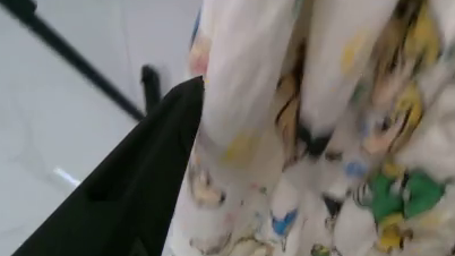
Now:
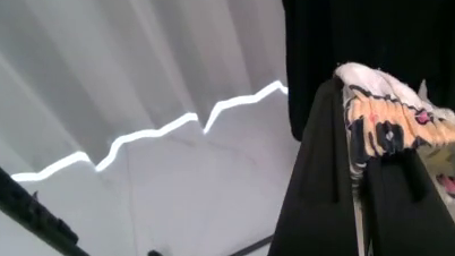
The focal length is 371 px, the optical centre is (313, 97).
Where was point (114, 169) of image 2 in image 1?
out of view
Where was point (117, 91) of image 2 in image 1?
out of view
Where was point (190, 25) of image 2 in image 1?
out of view
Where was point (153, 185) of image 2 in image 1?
[149, 0]
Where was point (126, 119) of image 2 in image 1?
out of view
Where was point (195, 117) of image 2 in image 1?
out of view
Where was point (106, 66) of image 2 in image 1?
out of view
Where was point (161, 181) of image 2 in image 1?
out of view
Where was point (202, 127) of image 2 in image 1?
out of view
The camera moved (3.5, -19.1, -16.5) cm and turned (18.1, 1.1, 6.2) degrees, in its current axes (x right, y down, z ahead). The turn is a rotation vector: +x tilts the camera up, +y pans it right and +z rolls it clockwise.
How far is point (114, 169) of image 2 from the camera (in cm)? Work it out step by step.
Same point in image 1: out of view, so can't triangulate
Depth by eye ≈ 137.2 cm
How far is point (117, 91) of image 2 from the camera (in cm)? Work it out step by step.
Same point in image 1: out of view, so can't triangulate
Depth by eye ≈ 133.5 cm
